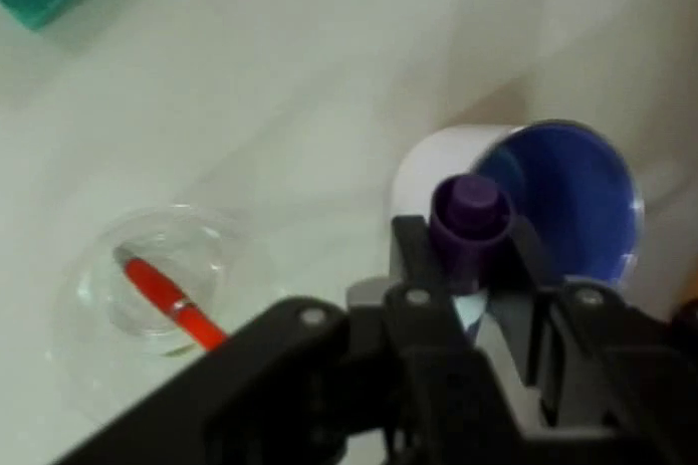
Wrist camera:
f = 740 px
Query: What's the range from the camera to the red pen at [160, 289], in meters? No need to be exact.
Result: 0.33 m
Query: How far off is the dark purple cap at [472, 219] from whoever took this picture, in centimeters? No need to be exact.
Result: 15 cm
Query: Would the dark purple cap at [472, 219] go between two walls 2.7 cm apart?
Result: Yes
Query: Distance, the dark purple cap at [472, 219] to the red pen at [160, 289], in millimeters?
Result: 208 mm
